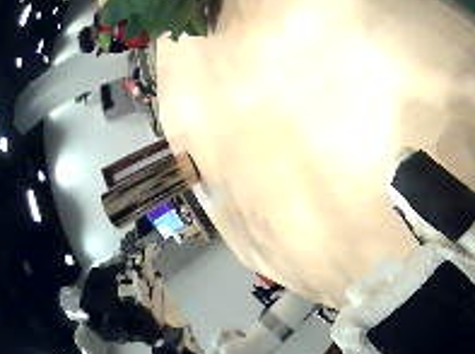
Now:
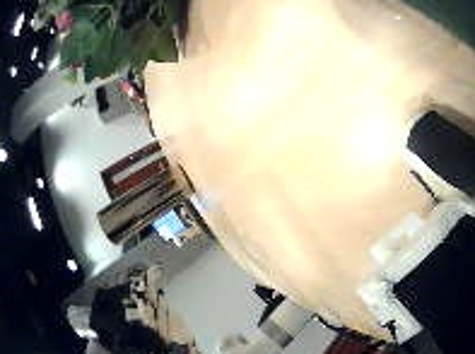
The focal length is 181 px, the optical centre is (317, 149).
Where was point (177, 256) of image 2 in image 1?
[176, 255]
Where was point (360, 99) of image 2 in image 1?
[366, 48]
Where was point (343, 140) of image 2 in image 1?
[354, 82]
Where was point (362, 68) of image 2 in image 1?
[367, 26]
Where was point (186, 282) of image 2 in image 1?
[184, 282]
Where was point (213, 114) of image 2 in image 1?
[236, 84]
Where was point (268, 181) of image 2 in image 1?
[284, 140]
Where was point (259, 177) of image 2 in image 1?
[275, 137]
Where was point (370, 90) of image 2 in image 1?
[373, 40]
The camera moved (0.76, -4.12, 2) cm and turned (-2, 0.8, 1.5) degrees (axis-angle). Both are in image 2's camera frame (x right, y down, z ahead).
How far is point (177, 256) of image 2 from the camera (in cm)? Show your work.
Same point in image 1: (176, 255)
Lens distortion: too large to triangulate
Estimated depth ≈ 224.0 cm
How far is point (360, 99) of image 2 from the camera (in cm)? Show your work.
Same point in image 1: (366, 48)
Lens distortion: too large to triangulate
Estimated depth ≈ 7.1 cm
